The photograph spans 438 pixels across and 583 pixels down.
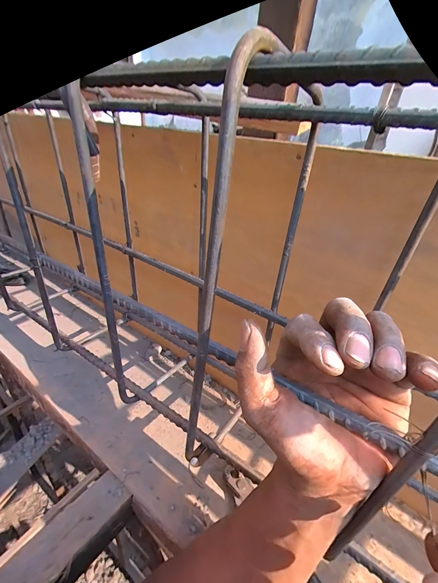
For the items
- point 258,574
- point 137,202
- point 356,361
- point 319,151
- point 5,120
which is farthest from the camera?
point 5,120

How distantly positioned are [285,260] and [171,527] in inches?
13.38

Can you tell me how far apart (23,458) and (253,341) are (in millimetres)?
1697

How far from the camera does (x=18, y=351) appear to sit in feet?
1.686

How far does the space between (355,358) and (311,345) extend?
2.2 centimetres

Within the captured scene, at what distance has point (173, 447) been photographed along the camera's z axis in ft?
1.269

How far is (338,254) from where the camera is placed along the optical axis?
0.930ft

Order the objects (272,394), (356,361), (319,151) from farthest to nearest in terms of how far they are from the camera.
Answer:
(319,151)
(272,394)
(356,361)

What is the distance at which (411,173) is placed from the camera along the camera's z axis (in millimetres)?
222

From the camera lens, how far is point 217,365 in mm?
402

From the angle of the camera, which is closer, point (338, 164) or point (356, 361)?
point (356, 361)

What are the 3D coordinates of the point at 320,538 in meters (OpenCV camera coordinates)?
(0.069, 0.168, 0.178)

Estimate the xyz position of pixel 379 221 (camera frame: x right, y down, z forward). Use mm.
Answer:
(154, -67, 252)

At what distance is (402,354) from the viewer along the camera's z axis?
0.136 meters

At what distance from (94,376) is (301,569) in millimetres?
407

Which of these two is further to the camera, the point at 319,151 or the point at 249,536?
the point at 319,151

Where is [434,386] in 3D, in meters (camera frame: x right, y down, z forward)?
(0.102, 0.045, 0.124)

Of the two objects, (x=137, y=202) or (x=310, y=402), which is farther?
(x=137, y=202)

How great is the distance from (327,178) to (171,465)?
404 mm

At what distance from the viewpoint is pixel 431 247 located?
0.236 m

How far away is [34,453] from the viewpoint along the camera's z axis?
1340 mm

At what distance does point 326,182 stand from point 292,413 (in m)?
0.213

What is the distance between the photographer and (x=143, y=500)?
0.330 metres
